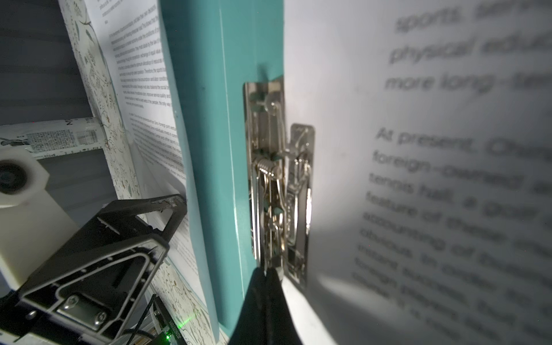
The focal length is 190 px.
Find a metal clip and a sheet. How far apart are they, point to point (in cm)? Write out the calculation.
Metal clip: pixel (279, 159), depth ≈ 7.9 cm
Sheet: pixel (418, 84), depth ≈ 4.5 cm
Offset in the image plane ≈ 3.4 cm
Depth offset = 7.9 - 4.5 = 3.4 cm
Total distance = √(offset in the image plane² + depth offset²) = √(3.4² + 3.4²) = 4.8 cm
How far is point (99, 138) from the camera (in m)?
0.365
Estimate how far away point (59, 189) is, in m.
0.443
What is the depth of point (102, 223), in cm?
17.0
